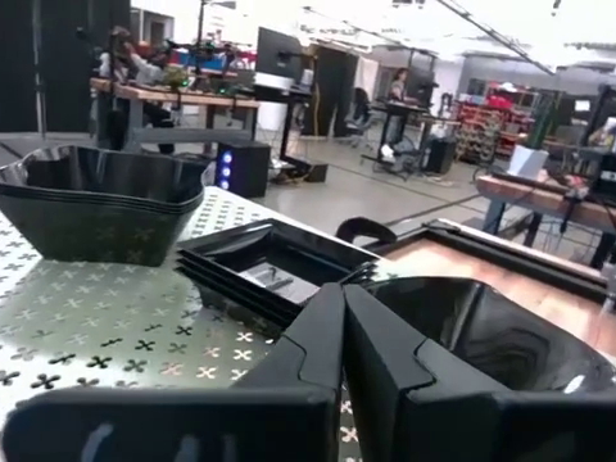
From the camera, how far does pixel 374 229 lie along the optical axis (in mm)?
692

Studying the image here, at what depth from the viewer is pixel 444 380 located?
6.1 centimetres

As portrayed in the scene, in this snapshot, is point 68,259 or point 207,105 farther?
point 207,105

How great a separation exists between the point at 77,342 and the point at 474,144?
6.487m

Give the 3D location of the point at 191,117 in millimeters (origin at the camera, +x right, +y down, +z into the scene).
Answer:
(-1102, -1077, 3951)

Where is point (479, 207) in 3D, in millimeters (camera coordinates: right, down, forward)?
(2011, -279, 4871)

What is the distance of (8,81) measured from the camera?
3.764 m

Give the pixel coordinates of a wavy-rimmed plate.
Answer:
[480, 335]

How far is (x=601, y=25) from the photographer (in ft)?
14.812

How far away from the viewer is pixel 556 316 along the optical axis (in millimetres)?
570

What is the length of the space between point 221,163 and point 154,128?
2.044ft

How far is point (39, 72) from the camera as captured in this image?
389.9 centimetres

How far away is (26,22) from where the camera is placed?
12.147 ft

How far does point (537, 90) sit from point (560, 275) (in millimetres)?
5632

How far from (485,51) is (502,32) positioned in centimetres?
36.3

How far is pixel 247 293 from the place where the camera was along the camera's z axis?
150mm

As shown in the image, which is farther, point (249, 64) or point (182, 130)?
point (249, 64)

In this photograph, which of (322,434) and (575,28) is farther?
(575,28)
